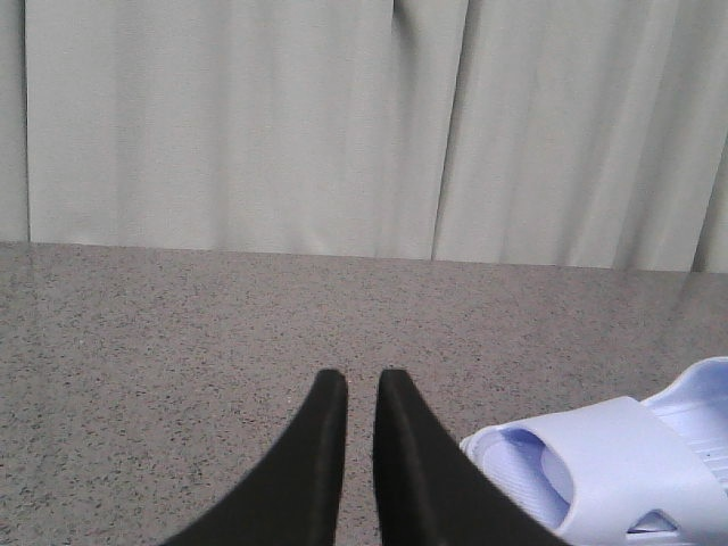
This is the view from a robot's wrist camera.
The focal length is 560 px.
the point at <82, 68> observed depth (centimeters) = 51
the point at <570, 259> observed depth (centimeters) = 74
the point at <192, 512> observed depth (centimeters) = 29
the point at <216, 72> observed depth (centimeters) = 56
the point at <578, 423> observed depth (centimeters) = 32
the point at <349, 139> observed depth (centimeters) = 61
